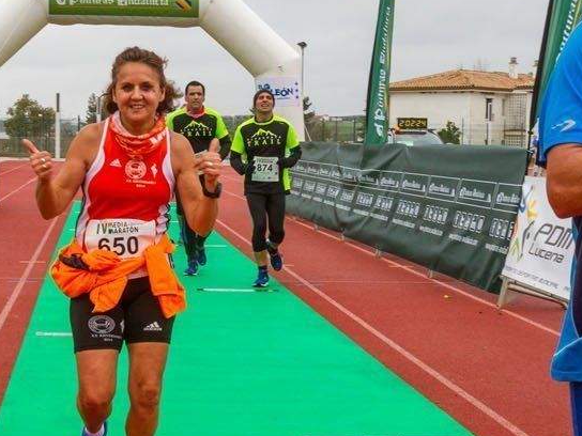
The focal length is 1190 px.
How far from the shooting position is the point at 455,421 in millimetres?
6940

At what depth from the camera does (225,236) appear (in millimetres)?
18838

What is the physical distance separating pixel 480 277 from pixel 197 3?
12104 mm

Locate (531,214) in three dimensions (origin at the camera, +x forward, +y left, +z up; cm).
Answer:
(1103, -221, 4)

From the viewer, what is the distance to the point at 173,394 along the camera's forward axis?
7378 millimetres

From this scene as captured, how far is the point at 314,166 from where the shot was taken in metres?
22.5

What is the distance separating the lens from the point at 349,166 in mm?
19418

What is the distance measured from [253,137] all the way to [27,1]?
11710mm

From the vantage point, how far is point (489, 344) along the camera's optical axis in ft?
31.3

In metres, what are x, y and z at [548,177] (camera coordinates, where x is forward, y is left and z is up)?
(2.65, -0.57, 0.09)

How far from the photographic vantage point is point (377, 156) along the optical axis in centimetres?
1753

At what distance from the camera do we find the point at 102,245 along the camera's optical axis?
4955 millimetres

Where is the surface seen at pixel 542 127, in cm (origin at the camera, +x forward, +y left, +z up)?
(269, -57, 20)

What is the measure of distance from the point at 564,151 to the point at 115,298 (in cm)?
269

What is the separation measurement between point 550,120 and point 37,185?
2.61 m

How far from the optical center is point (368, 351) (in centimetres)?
912
